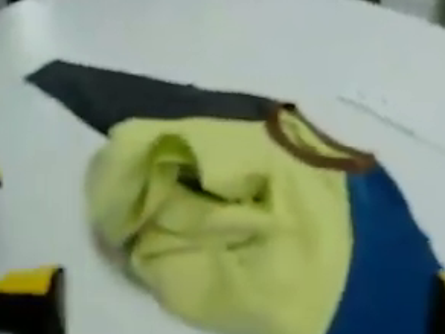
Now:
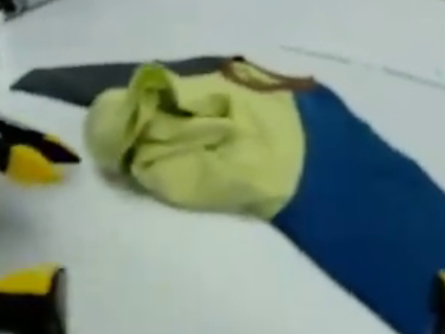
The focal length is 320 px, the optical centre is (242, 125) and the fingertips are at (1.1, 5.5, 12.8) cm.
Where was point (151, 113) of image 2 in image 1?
[166, 192]
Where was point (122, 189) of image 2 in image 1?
[119, 274]
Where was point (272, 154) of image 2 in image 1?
[310, 263]
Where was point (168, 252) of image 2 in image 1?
out of view
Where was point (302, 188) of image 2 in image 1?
[335, 328]
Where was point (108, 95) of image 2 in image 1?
[126, 132]
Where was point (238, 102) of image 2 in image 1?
[280, 180]
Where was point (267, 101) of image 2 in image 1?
[315, 179]
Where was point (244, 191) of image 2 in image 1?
[264, 324]
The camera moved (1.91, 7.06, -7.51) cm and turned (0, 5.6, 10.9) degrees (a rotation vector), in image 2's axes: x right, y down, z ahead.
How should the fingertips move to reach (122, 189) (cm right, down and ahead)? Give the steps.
Same point in image 1: (119, 274)
Lens distortion: too large to triangulate
Depth: about 28.6 cm
Right of the camera: about -11.4 cm
Down from the camera: about 6.1 cm
From the fingertips = (right, down, depth) - fingertips = (-11.4, 6.1, 28.6) - (1.1, 5.5, 12.8) = (-12.5, 0.6, 15.8) cm
Between the fingers? no
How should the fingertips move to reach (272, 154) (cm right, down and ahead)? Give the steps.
Same point in image 1: (310, 263)
Lens distortion: too large to triangulate
Depth: about 29.7 cm
Right of the camera = (x - centre x) * depth / focal length = (272 - 242) * 29.7 / 320 = 2.8 cm
Down from the camera = (y - centre y) * depth / focal length = (154 - 125) * 29.7 / 320 = 2.7 cm
From the fingertips = (right, down, depth) - fingertips = (2.8, 2.7, 29.7) - (1.1, 5.5, 12.8) = (1.7, -2.8, 16.9) cm
Between the fingers? no
